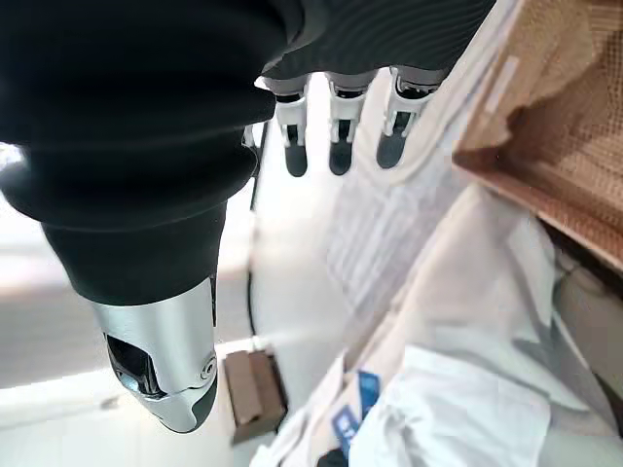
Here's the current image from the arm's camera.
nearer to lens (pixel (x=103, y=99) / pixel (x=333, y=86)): pixel (x=103, y=99)
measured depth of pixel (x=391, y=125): 0.165 m
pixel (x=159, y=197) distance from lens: 0.050 m
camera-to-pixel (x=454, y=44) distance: 0.094 m
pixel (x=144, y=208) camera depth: 0.049 m
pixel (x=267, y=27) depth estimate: 0.054 m
